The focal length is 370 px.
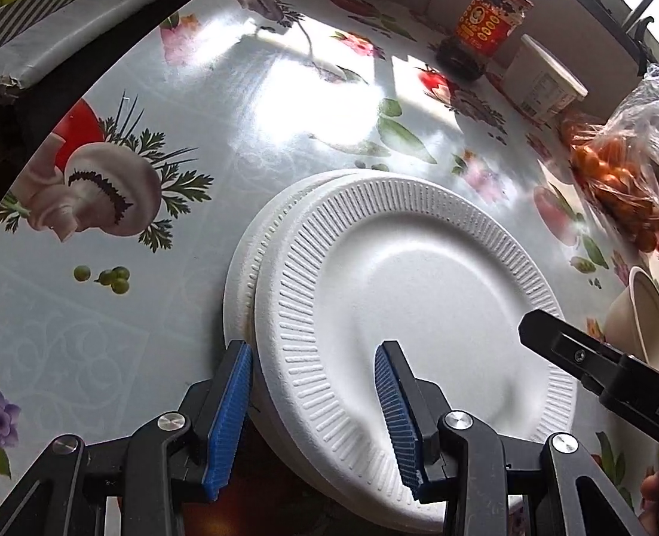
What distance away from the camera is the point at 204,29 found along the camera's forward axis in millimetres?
219

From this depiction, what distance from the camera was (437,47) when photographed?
16.20 inches

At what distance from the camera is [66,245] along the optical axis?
0.416ft

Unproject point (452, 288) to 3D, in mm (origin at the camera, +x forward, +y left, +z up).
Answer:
(180, -63, -11)

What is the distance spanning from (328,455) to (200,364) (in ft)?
0.194

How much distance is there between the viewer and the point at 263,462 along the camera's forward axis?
0.123 meters

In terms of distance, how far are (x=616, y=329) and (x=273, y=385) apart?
0.882 feet

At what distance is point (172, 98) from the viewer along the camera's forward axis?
18.7 centimetres

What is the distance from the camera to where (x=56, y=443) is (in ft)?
0.202

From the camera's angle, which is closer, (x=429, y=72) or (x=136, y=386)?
(x=136, y=386)

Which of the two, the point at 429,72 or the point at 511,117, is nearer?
the point at 429,72

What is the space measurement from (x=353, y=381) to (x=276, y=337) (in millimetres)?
36

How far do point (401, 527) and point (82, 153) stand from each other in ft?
0.696

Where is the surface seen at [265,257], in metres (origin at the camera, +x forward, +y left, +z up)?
(0.140, 0.025, 0.004)

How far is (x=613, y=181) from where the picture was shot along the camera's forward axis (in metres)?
0.379

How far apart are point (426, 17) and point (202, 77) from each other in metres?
0.459

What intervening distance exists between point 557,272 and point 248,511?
0.275m

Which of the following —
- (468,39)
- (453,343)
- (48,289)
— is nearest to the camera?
(48,289)

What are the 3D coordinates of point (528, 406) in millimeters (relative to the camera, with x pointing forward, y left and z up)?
(155, -100, -69)

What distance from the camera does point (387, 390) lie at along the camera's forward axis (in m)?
0.106

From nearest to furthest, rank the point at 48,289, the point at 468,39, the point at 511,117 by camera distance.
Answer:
the point at 48,289, the point at 468,39, the point at 511,117

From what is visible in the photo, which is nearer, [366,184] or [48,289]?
[48,289]

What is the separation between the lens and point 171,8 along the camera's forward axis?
32.8 cm
